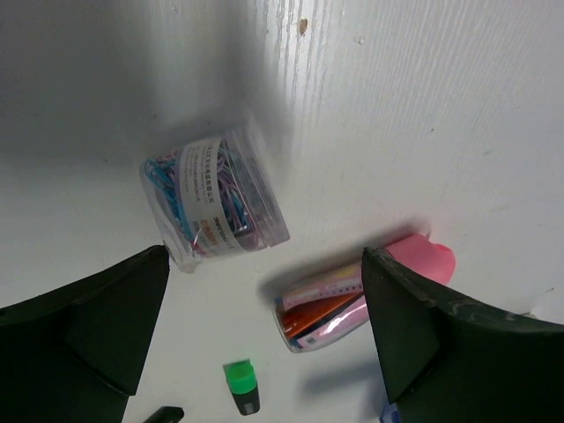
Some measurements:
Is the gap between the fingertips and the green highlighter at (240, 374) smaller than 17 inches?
Yes
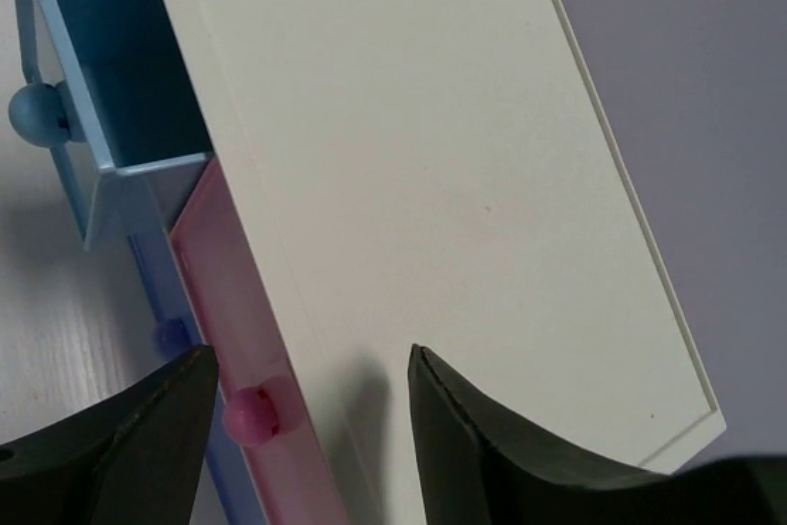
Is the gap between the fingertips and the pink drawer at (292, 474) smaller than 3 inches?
Yes
